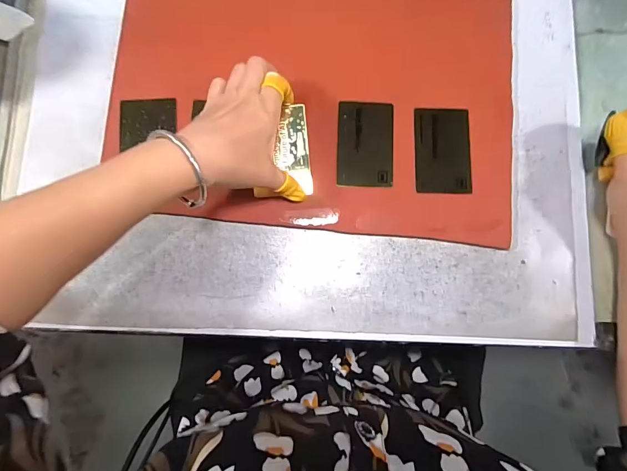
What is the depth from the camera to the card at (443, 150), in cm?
36.6
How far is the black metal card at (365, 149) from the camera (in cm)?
36.4
